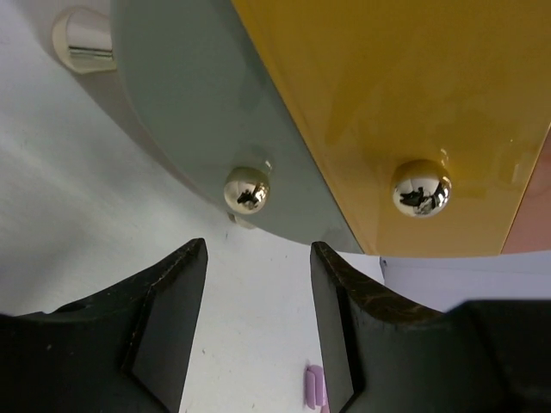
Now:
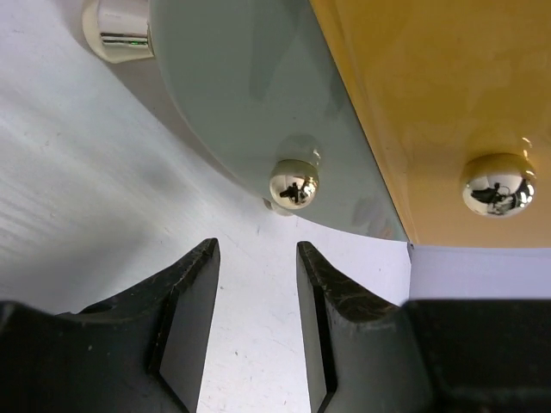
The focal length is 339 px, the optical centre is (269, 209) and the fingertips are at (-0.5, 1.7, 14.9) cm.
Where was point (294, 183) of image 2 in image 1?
[246, 190]
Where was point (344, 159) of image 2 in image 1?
[292, 167]
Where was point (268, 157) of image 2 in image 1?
[223, 165]
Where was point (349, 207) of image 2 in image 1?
[304, 218]
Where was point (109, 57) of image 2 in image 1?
[76, 68]
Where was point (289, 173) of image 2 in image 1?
[242, 179]
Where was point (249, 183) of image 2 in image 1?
[212, 196]
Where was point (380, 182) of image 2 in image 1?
[326, 190]
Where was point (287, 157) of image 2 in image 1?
[242, 165]
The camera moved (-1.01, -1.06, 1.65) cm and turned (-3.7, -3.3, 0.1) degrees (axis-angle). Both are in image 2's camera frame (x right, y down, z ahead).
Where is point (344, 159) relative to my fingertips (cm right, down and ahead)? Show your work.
Same point in image 1: (292, 167)
Lens distortion: small
Corrected for the turn = (292, 167) rotated by (3.7, 3.3, -0.1) degrees = (312, 144)
Disparity in x = 312 - 344 = -32 px
Pixels from centre = 312 - 269 = 43 px
Depth = (focal length * move right - pixels from centre * move ahead) / disparity = (339 * (-1.01) - 43 * 1.65) / (-32) = (-342.39 - 70.95) / (-32) = -413.34 / (-32) = 12.9 cm
Right of the camera = (x - centre x) * depth / focal length = (344 - 269) * 12.9 / 339 = 2.9 cm
Down from the camera = (y - centre y) * depth / focal length = (159 - 209) * 12.9 / 339 = -1.9 cm
From the fingertips = (right, down, depth) - fingertips = (2.9, -1.9, 12.9) - (-0.5, 1.7, 14.9) = (3.4, -3.6, -2.0) cm
Between the fingers? no
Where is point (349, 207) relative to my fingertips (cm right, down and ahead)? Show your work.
Same point in image 1: (304, 218)
Lens distortion: small
Corrected for the turn = (304, 218) rotated by (3.7, 3.3, -0.1) degrees = (324, 196)
Disparity in x = 324 - 349 = -25 px
Pixels from centre = 324 - 269 = 55 px
Depth = (focal length * move right - pixels from centre * move ahead) / disparity = (339 * (-1.01) - 55 * 1.65) / (-25) = (-342.39 - 90.75) / (-25) = -433.14 / (-25) = 17.3 cm
Right of the camera = (x - centre x) * depth / focal length = (349 - 269) * 17.3 / 339 = 4.1 cm
Down from the camera = (y - centre y) * depth / focal length = (207 - 209) * 17.3 / 339 = -0.1 cm
From the fingertips = (right, down, depth) - fingertips = (4.1, -0.1, 17.3) - (-0.5, 1.7, 14.9) = (4.6, -1.8, 2.4) cm
Between the fingers? no
